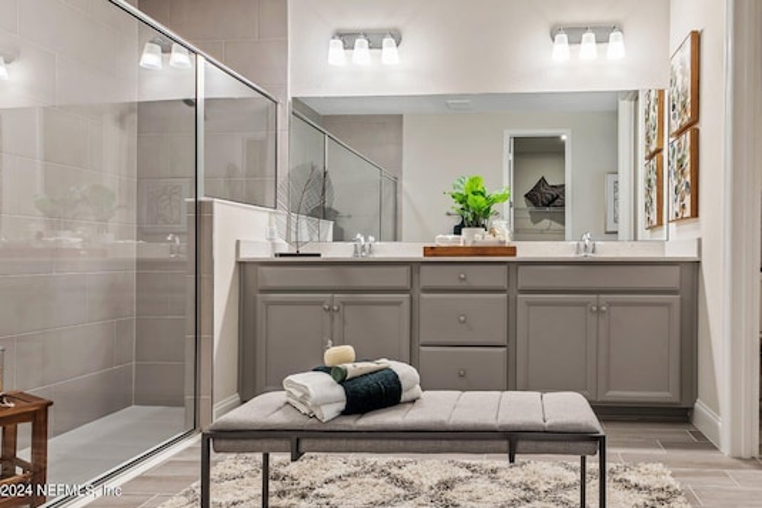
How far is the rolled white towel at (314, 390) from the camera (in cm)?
188.8
